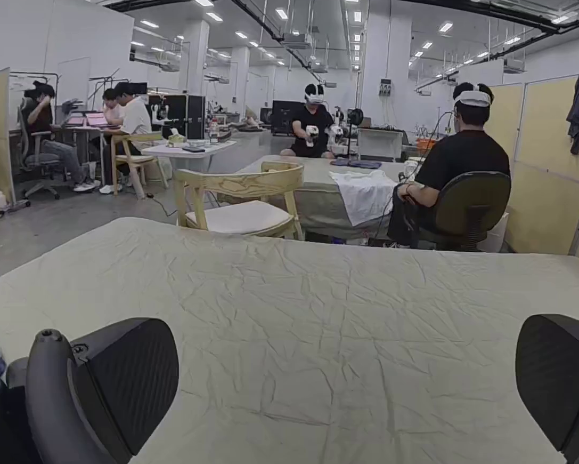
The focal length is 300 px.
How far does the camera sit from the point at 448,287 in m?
0.802

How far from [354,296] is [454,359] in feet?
1.040

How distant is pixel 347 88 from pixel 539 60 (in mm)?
6137

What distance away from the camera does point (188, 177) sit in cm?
124.8

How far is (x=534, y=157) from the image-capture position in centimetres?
163.2

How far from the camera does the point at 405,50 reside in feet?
17.617

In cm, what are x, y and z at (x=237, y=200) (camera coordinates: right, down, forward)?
(-36.6, -21.0, 212.1)

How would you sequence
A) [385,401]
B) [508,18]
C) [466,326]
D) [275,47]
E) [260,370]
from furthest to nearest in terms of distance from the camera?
[275,47] > [508,18] > [466,326] > [260,370] > [385,401]

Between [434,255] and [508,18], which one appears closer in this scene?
[434,255]

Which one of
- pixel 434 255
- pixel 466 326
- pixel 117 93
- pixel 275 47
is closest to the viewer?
pixel 466 326

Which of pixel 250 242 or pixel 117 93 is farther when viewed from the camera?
pixel 117 93

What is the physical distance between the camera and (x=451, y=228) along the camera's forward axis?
1390mm

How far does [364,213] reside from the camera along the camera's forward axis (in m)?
2.030

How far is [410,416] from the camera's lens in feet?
1.434

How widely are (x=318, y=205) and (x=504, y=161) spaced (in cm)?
122.0

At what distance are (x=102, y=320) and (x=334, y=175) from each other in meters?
1.893

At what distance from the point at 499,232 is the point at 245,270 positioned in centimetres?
200.9

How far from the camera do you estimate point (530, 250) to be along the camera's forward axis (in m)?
1.660

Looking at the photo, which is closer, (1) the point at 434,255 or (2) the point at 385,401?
(2) the point at 385,401

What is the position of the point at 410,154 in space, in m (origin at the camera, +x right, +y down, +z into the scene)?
(2.652, -1.663, 6.123)

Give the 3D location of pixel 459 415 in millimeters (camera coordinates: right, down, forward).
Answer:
(267, 337, 415)

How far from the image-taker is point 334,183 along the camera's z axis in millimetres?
2025

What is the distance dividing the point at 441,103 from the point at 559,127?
6.434 m
